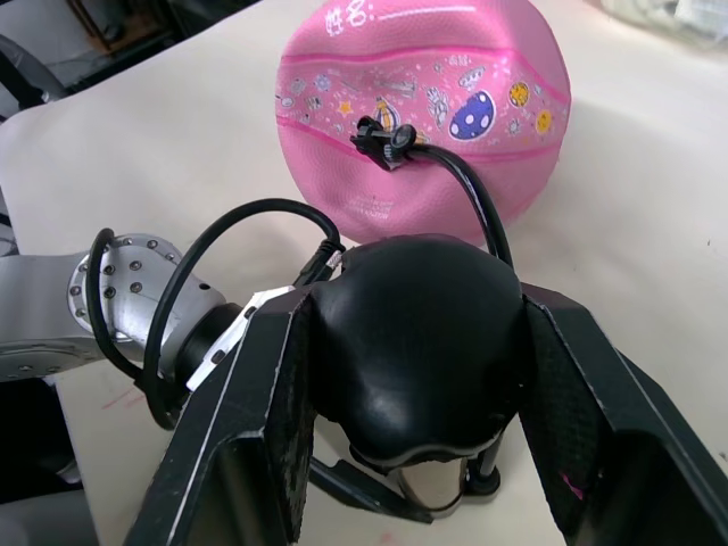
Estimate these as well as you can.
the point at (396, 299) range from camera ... 3.2 in.
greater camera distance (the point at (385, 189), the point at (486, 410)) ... The point at (385, 189).
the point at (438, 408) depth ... 2.8 in.
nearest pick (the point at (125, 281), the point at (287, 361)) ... The point at (287, 361).
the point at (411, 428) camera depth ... 2.8 in.
